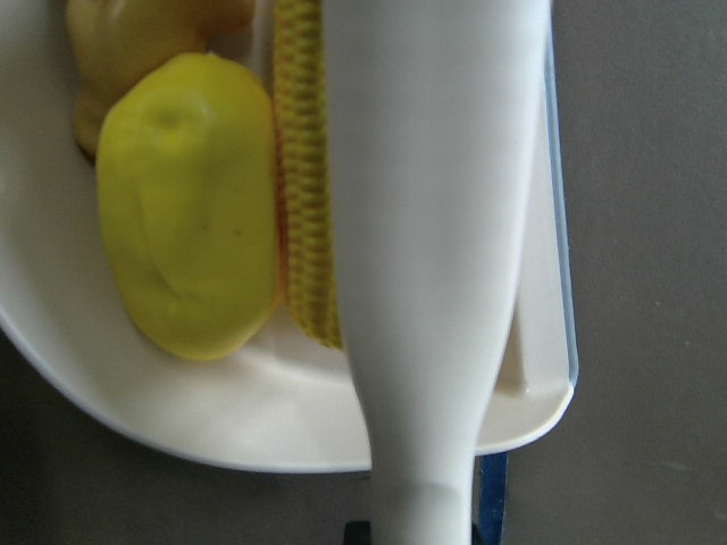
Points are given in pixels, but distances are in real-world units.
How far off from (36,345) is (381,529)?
0.110 m

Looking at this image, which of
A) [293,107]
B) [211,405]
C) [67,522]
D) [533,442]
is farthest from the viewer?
[67,522]

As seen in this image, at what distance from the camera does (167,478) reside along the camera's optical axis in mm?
227

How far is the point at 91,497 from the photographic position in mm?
233

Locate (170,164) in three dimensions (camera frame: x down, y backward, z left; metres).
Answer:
(-0.028, -0.137, 0.051)

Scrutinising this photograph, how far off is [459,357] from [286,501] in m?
0.157

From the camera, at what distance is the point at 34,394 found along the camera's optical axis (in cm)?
22.2

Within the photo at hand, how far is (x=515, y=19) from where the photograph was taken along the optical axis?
0.092 metres

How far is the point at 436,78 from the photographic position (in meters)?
0.093

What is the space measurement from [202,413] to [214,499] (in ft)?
0.237

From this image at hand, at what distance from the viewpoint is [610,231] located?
189 mm

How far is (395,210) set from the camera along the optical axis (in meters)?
0.098

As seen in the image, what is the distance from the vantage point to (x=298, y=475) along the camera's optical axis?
0.728ft

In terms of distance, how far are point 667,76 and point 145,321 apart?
0.610 feet

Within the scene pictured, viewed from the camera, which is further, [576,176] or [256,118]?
[576,176]

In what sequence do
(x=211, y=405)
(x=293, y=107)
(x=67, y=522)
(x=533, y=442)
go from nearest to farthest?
1. (x=293, y=107)
2. (x=211, y=405)
3. (x=533, y=442)
4. (x=67, y=522)

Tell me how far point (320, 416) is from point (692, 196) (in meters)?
0.154

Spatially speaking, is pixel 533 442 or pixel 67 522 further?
pixel 67 522

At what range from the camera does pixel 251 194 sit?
0.481 feet

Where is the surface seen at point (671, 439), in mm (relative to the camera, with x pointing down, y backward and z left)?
(66, -205, -120)

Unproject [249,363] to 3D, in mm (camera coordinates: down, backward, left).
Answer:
(35, -199, 44)

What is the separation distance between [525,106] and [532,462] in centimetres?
16.2
